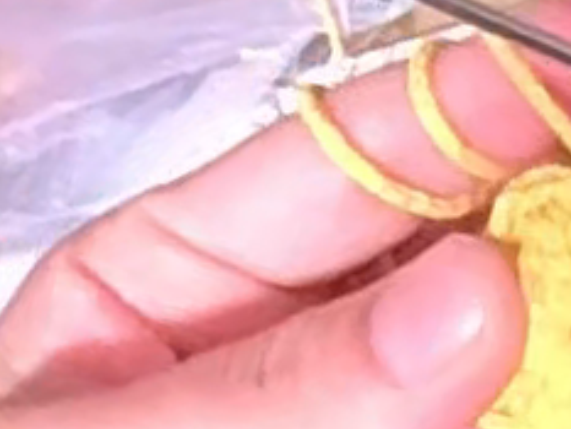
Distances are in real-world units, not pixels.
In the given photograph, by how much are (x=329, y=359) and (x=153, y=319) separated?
0.121ft

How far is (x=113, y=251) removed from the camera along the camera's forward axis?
8.25 inches

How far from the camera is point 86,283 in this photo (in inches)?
8.12

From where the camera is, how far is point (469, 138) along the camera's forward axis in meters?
0.185

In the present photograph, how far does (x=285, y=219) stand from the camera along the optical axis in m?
0.201

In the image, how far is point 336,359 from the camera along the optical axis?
0.571 feet

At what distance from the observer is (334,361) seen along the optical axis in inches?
6.85

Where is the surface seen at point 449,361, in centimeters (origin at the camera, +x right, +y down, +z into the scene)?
(1.7, 1.5, 16.9)

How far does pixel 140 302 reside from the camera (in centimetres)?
20.7

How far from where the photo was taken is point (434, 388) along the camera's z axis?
6.69 inches

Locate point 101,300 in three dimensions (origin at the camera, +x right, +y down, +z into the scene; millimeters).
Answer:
(-22, 10, 205)

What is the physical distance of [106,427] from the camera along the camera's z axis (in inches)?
7.03

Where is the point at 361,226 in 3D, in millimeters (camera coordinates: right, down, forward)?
(9, 1, 197)
